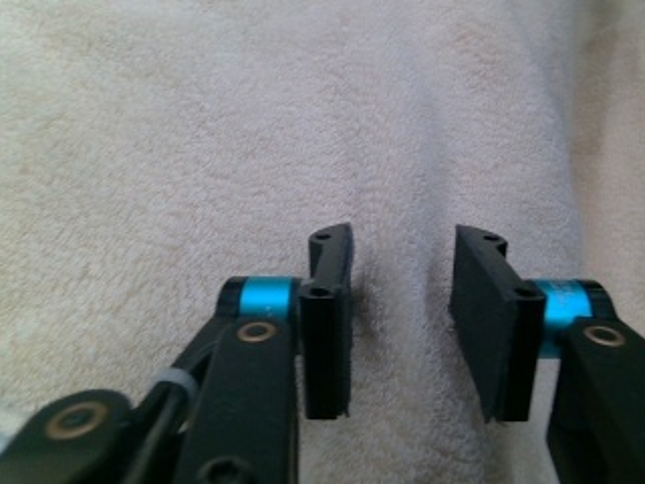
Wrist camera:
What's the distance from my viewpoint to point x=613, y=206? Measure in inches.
It's about 6.6 in away.

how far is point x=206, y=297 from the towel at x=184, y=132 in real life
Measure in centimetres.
5.6 cm

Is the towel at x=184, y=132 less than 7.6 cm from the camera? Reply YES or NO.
NO

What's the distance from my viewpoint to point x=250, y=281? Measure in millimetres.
Depth: 86 mm.

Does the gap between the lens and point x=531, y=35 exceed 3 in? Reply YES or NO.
YES

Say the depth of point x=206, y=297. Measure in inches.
4.5 in.

